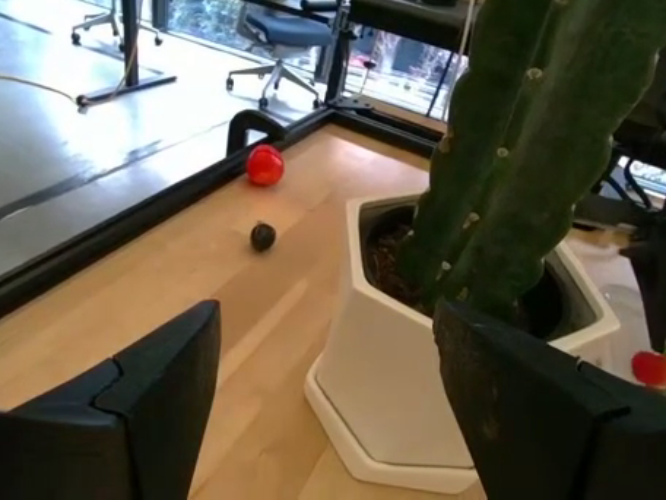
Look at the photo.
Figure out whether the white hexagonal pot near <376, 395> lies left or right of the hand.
right
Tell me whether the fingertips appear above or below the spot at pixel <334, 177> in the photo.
below
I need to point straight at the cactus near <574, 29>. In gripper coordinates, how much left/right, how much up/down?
right: 9.2cm, then up: 6.9cm
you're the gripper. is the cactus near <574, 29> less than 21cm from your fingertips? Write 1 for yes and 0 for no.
1
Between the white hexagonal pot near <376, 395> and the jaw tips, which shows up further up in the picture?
the jaw tips
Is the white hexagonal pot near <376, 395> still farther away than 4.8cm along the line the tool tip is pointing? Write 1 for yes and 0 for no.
1
